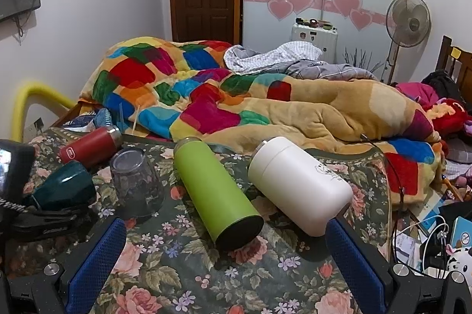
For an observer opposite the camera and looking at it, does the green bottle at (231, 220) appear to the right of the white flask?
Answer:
yes
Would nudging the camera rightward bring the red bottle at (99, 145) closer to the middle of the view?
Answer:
no
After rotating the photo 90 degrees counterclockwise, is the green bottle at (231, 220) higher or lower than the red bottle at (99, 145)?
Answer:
higher
